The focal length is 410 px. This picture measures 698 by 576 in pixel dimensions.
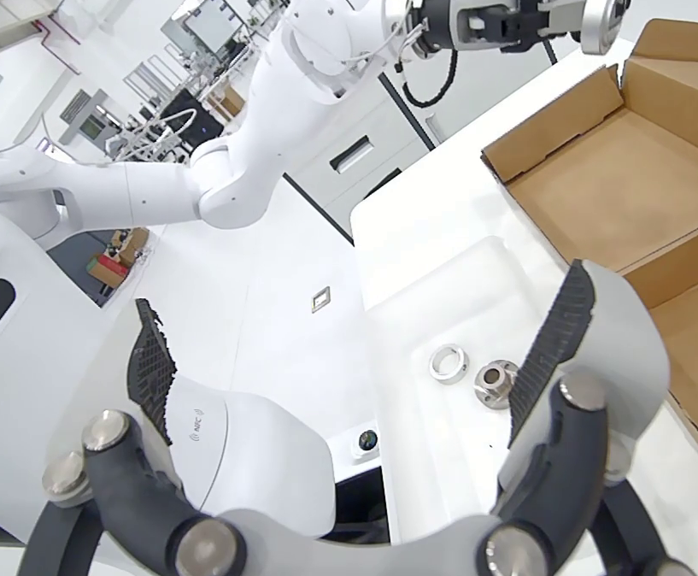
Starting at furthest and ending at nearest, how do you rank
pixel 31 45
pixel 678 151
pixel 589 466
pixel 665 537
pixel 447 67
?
pixel 31 45 > pixel 447 67 > pixel 678 151 > pixel 665 537 > pixel 589 466

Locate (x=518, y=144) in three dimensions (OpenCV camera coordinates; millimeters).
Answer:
(247, -214, 592)

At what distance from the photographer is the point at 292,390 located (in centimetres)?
199.9

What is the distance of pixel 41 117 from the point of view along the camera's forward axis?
544.1cm

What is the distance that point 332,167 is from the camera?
1155mm

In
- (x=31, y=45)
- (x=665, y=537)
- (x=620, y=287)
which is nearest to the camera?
(x=620, y=287)

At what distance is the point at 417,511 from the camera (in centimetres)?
43.0

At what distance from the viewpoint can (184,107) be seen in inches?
160.48

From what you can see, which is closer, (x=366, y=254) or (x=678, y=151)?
(x=678, y=151)

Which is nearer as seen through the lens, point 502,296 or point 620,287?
point 620,287

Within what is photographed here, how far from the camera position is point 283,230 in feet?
10.560

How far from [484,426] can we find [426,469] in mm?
81

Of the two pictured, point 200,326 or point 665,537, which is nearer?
point 665,537

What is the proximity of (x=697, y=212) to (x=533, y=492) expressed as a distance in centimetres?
50.0

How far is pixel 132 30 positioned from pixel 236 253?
424.3 centimetres

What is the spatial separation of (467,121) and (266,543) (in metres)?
1.179

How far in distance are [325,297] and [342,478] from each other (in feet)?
4.591

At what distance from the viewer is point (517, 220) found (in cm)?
57.5

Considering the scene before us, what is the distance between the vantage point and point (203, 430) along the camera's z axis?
471 millimetres

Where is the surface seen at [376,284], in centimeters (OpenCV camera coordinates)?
(3.9, -0.7, 73.3)

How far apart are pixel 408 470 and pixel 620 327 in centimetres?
43.2

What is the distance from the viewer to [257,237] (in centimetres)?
351.9

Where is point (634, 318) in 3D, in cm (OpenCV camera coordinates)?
(5.7, 0.6, 7.9)
